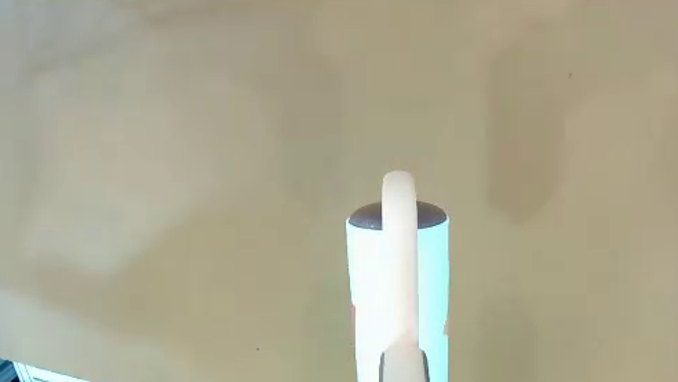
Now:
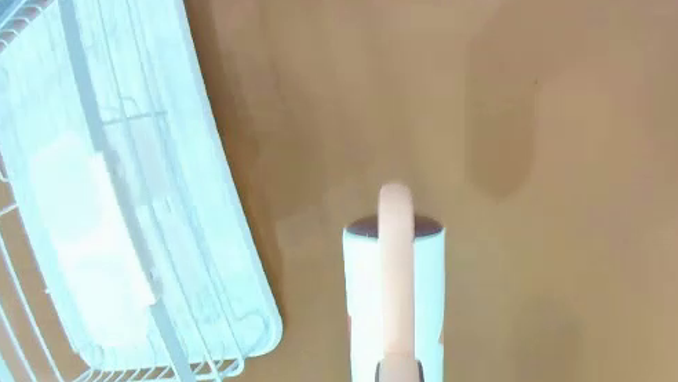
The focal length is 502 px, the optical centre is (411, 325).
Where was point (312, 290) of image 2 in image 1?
[283, 241]
